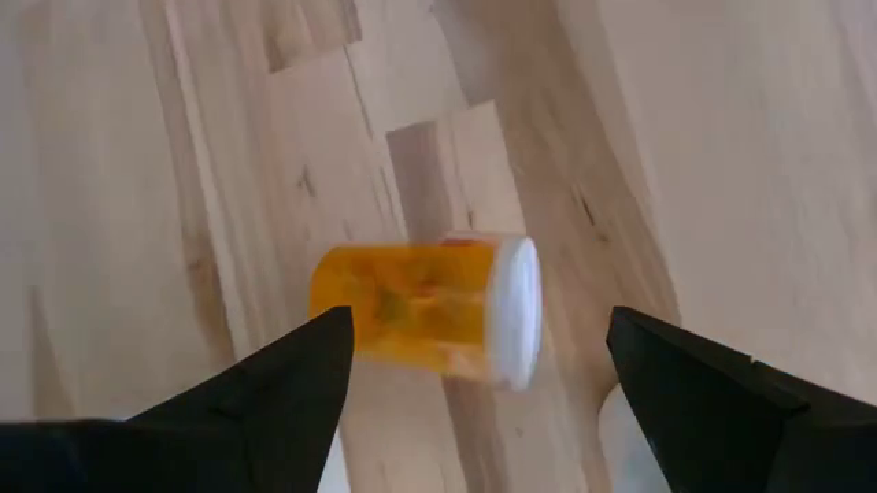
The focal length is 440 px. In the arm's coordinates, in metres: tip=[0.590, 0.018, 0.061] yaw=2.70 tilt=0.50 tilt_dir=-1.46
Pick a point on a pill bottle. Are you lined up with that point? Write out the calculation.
Pill bottle: at (426, 308)
Spot straight below the gripper: (499, 317)
Gap right in the image: about -0.022 m
Gap up in the image: about 0.003 m
Image right, in the arm's axes = (cos(yaw), sin(yaw)) = (cos(2.70), sin(2.70)) = (-0.904, 0.427)
Image up, in the arm's axes = (-sin(yaw), cos(yaw)) = (-0.427, -0.904)
Move = gap right * image right + gap up * image up = -0.022 * (-0.904, 0.427) + 0.003 * (-0.427, -0.904) = (0.019, -0.012) m
Goal = tip + move = (0.590, 0.018) + (0.019, -0.012) = (0.609, 0.006) m
Length of the move = sqrt(0.019^2 + (-0.012)^2) = 0.022 m
Lined up (within 0.02 m)? 0.022 >= 0.02, so no
